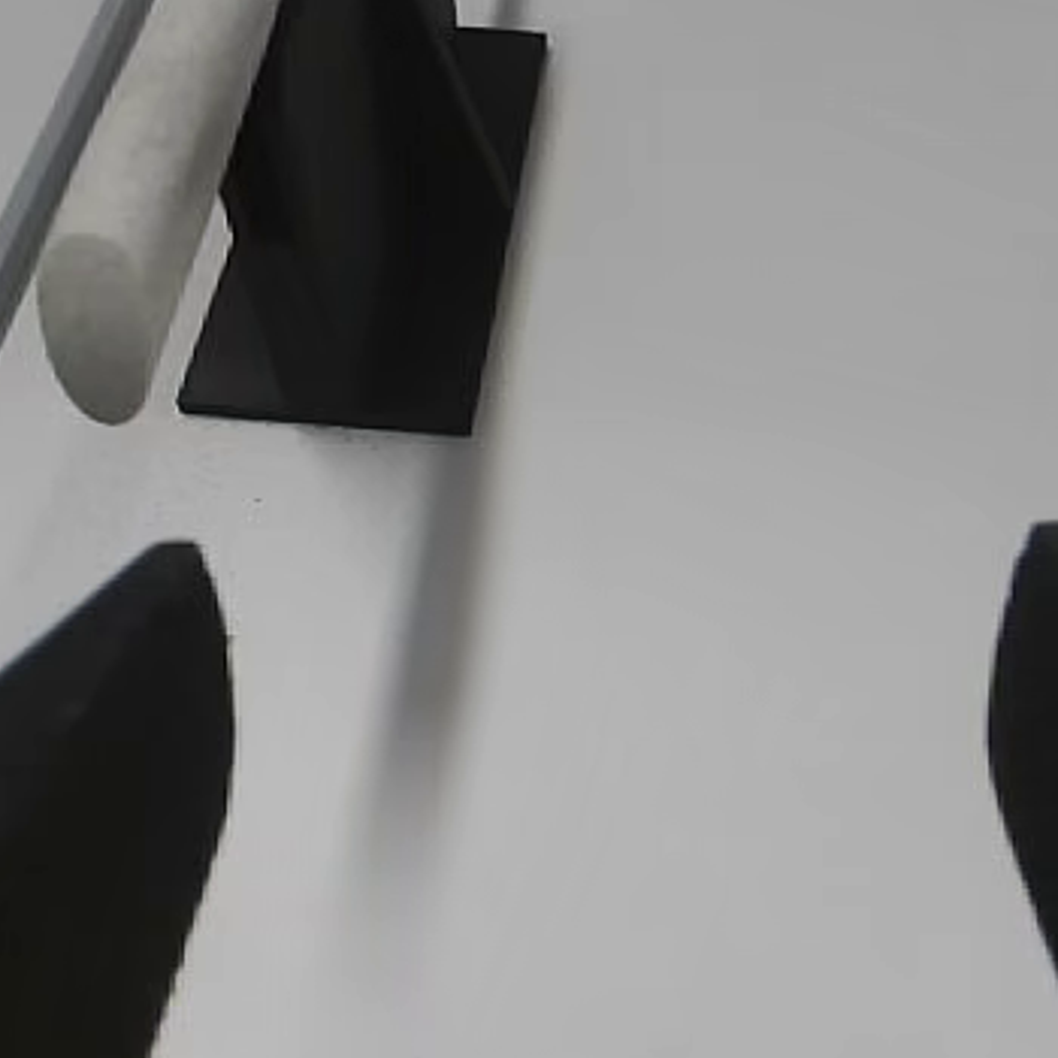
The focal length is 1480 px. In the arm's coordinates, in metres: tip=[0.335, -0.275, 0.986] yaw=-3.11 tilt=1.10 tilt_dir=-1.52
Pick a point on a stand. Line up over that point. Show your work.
Stand: pixel (376, 131)
Where the gripper would land: below the picture
Gap right in the picture ~ -0.063 m
Gap up in the picture ~ 0.223 m
Picture right, in the arm's axes = (cos(yaw), sin(yaw)) = (cos(-3.11), sin(-3.11)) = (-1.000, -0.032)
Picture up, in the arm's axes = (-sin(yaw), cos(yaw)) = (0.032, -1.000)
Move = gap right * picture right + gap up * picture up = -0.063 * (-1.000, -0.032) + 0.223 * (0.032, -1.000) = (0.070, -0.221) m
New position = tip + move = (0.335, -0.275) + (0.070, -0.221) = (0.405, -0.496) m
Length of the move = sqrt(0.070**2 + (-0.221)**2) = 0.232 m
Lined up before moving (within 0.02 m)? 0.232 >= 0.02, so no
